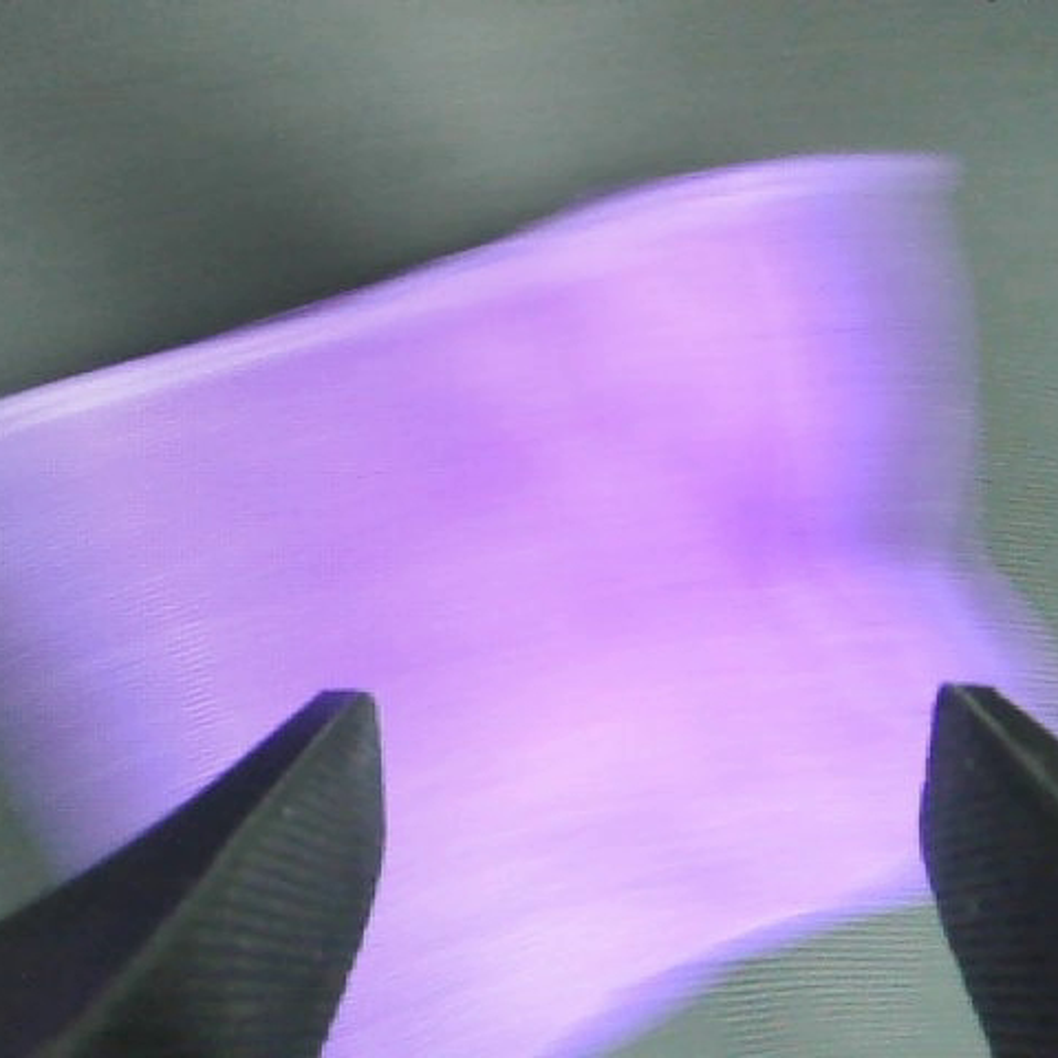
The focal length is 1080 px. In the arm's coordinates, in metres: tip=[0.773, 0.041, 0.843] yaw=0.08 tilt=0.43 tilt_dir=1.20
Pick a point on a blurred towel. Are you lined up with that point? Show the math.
Blurred towel: pixel (525, 549)
Where the gripper would land: (542, 644)
Offset right in the picture ≈ -0.003 m
Offset up in the picture ≈ 0.019 m
Picture right, in the arm's axes = (cos(yaw), sin(yaw)) = (cos(0.08), sin(0.08)) = (0.997, 0.080)
Picture up, in the arm's axes = (-sin(yaw), cos(yaw)) = (-0.080, 0.997)
Move = offset right × picture right + offset up × picture up = -0.003 × (0.997, 0.080) + 0.019 × (-0.080, 0.997) = (-0.005, 0.019) m
New position = tip + move = (0.773, 0.041) + (-0.005, 0.019) = (0.768, 0.060) m
Distance to move = √((-0.005)² + 0.019²) = 0.01965 m
Lined up (within 0.02 m)? 0.01965 < 0.02, so yes
